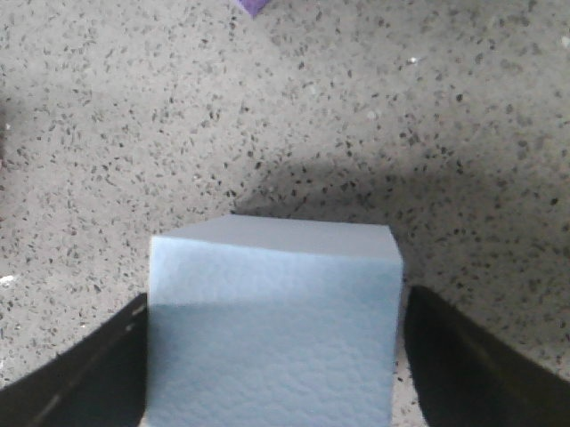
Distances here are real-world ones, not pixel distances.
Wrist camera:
The segment joining the point at x=118, y=67 and the point at x=371, y=228 has a length of 0.11 m.
From the point at x=397, y=288 to the point at x=38, y=262 it is 0.15 m.
The point at x=344, y=390 has a depth from the camera of 0.09 m.
